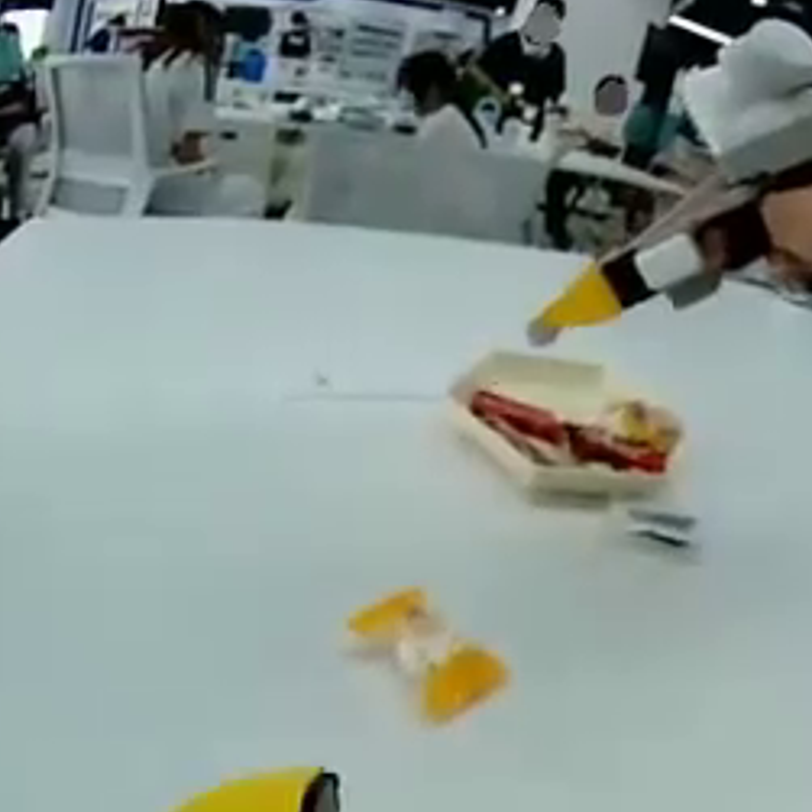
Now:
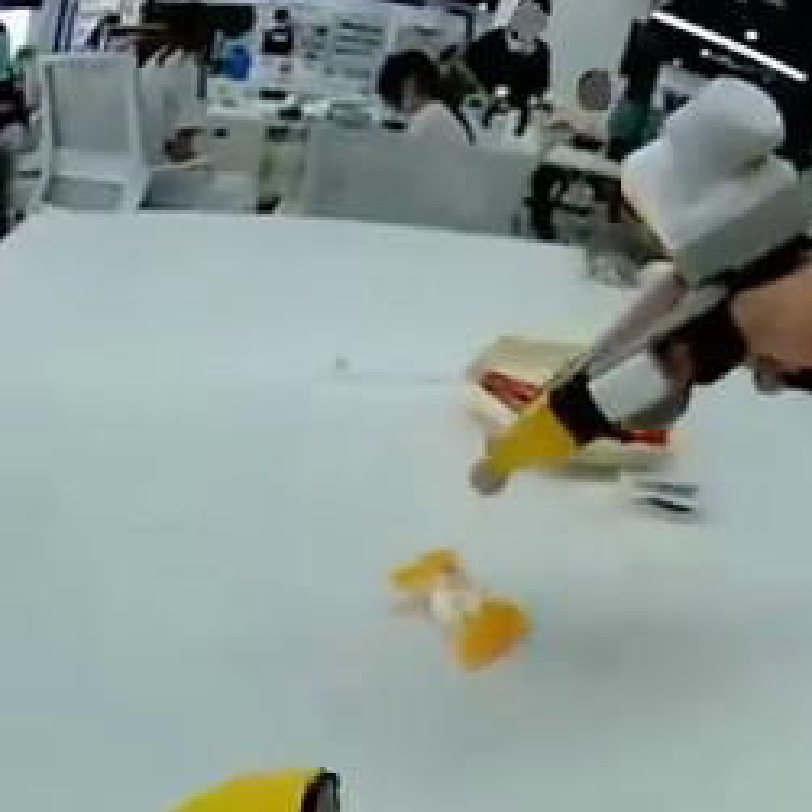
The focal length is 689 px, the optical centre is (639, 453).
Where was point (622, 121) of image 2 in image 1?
[638, 127]
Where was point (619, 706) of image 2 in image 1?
[596, 763]
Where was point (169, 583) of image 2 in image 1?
[129, 617]
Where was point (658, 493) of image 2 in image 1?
[652, 526]
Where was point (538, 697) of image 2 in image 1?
[508, 751]
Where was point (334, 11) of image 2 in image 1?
[351, 14]
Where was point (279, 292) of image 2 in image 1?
[270, 302]
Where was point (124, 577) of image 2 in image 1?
[84, 609]
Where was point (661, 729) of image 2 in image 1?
[641, 788]
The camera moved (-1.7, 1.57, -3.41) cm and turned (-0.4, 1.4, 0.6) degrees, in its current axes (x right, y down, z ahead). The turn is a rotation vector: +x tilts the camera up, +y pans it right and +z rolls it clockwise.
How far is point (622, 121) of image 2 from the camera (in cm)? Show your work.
Same point in image 1: (638, 127)
Lens distortion: too large to triangulate
Depth ≈ 385.3 cm
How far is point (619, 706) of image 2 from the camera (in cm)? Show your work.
Same point in image 1: (596, 763)
Lens distortion: too large to triangulate
Depth ≈ 35.3 cm
